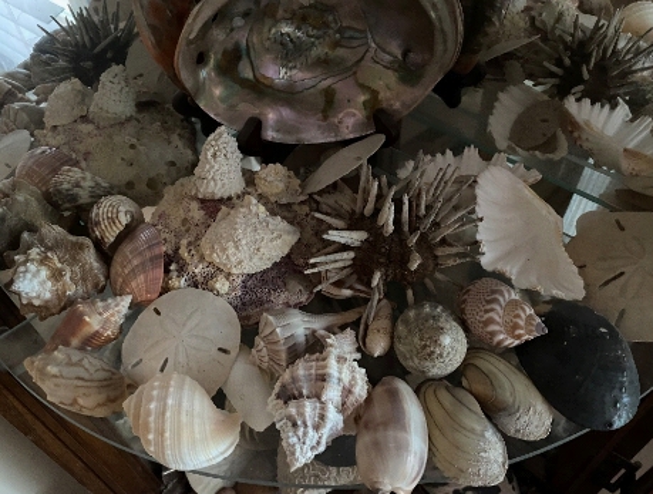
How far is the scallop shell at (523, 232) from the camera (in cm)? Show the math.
Edge pixels: (496, 165), (540, 293)
Real span ≈ 10.2 cm
Span in pixels = sqrt((540 - 496)^2 + (293 - 165)^2) = 135 px
Focal length ≈ 600 px
Distance from the camera = focal length * real span / span in pixels = 600 * 10.2 / 135 = 45.3 cm
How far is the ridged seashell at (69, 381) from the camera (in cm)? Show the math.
Edge pixels: (24, 360), (123, 401)
Real span ≈ 7.5 cm
Span in pixels = sqrt((123 - 24)^2 + (401 - 360)^2) = 107 px
Distance from the camera = focal length * real span / span in pixels = 600 * 7.5 / 107 = 42.1 cm
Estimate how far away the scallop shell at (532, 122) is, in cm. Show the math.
Edge pixels: (487, 121), (561, 121)
Real span ≈ 7.3 cm
Span in pixels = 561 - 487 = 74 px
Distance from the camera = focal length * real span / span in pixels = 600 * 7.3 / 74 = 59.2 cm
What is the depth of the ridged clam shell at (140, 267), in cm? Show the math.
Edge pixels: (144, 222), (143, 303)
Real span ≈ 6.1 cm
Span in pixels = sqrt((144 - 143)^2 + (303 - 222)^2) = 81 px
Distance from the camera = focal length * real span / span in pixels = 600 * 6.1 / 81 = 45.2 cm
